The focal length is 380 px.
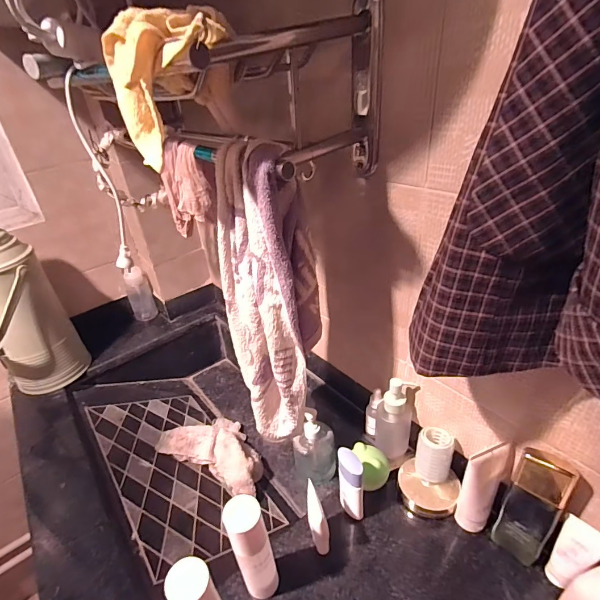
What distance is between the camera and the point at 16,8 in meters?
0.371

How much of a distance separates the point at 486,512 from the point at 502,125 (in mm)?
455

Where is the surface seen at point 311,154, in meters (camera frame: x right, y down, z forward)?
(0.011, -0.153, 0.407)

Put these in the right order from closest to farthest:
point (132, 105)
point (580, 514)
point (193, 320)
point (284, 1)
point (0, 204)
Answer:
point (132, 105) < point (580, 514) < point (284, 1) < point (0, 204) < point (193, 320)

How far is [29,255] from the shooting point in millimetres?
702

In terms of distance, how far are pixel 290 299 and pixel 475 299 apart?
0.196 metres

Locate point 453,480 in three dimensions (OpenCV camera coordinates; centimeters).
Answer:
(21.3, 25.3, 52.3)

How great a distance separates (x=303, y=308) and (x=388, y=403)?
208mm

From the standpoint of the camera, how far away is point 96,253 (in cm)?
93.1

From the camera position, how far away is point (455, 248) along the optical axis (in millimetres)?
287

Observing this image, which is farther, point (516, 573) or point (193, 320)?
point (193, 320)

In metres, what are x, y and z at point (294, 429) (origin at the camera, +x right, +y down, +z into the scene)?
(-0.009, 0.200, 0.566)

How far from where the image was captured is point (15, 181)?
2.553ft

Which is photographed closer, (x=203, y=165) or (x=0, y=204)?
(x=203, y=165)

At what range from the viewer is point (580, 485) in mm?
406

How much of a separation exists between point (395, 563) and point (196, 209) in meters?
0.532

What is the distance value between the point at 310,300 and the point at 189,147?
24.8 centimetres

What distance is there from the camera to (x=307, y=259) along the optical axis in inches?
17.71

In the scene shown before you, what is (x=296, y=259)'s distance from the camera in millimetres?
445

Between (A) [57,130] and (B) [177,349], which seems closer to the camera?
(A) [57,130]

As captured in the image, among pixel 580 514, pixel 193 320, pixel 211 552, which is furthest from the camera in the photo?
pixel 193 320

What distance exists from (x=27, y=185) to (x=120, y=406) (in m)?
0.519

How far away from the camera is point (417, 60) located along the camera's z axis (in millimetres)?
381
